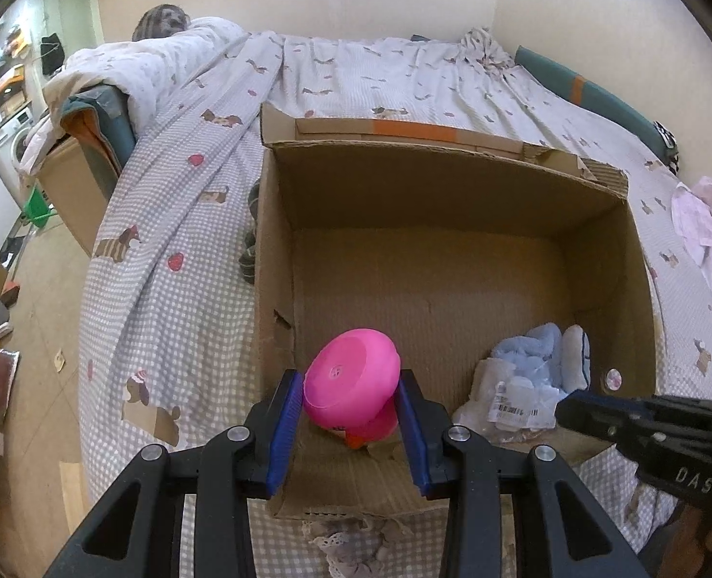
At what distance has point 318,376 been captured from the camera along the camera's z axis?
0.125 m

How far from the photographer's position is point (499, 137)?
0.311m

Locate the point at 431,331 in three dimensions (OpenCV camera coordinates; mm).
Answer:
(60, 33, 229)

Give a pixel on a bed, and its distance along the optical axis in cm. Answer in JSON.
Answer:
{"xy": [361, 81], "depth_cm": 63.3}

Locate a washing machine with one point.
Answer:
(17,139)

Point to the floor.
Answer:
(36, 356)

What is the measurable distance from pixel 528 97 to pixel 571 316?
99.7 centimetres

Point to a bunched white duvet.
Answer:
(124, 66)

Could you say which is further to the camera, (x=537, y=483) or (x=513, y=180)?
(x=513, y=180)

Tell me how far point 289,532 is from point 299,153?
233mm

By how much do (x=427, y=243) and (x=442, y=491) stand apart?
209mm

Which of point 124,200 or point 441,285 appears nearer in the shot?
point 441,285

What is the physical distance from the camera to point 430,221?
0.772ft

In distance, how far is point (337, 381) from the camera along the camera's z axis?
0.114 metres

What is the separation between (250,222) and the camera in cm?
32.7

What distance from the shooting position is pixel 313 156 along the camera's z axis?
0.150 meters

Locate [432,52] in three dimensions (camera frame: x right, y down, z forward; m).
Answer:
(0.347, -1.061, 0.989)

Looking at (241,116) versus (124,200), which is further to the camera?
(241,116)

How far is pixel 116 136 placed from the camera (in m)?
0.294

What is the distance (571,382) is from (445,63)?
1.315 meters

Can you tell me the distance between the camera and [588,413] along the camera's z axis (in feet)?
0.356
